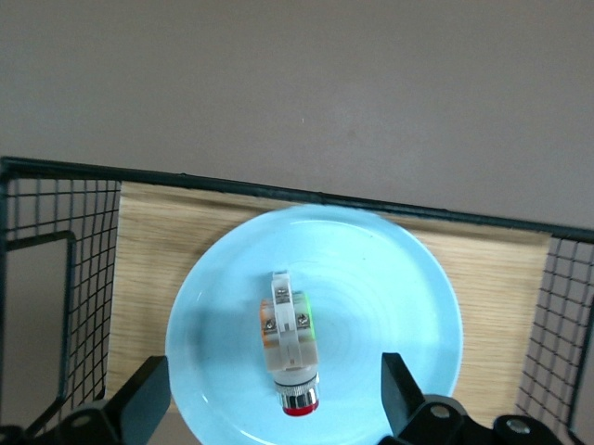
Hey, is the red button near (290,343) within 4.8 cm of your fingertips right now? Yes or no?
Yes.
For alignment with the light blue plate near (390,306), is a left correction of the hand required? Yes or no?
No.
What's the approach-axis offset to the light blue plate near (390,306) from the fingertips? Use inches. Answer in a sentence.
The along-axis distance from the fingertips to the light blue plate near (390,306) works out to 2.9 in.
